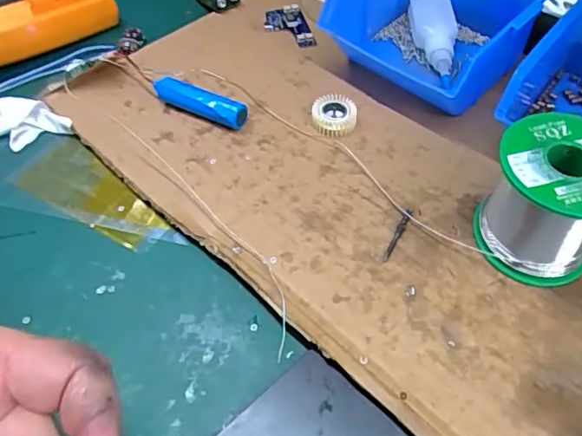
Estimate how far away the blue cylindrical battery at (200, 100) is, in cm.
37.1
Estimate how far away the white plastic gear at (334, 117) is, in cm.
37.3
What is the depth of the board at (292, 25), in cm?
45.3
